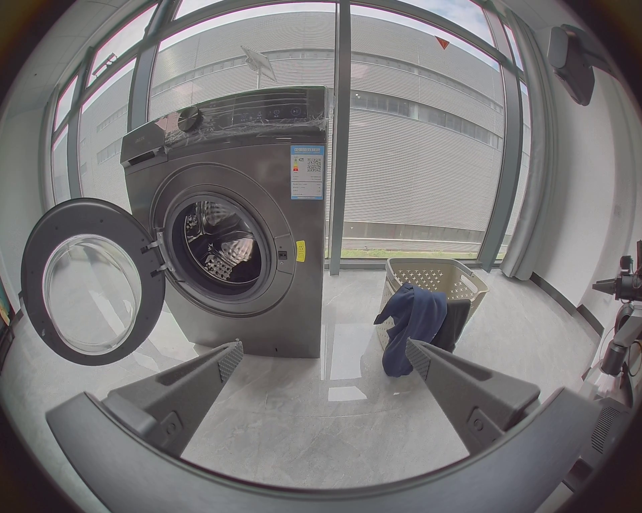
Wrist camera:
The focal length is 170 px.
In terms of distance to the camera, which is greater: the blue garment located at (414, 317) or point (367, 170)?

point (367, 170)

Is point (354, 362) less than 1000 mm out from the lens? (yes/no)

yes

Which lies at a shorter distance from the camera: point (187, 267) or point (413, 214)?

point (187, 267)

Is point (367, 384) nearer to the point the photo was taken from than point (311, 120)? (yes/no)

no

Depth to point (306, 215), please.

roughly 372 mm

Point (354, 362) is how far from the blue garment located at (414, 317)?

roughly 342 mm

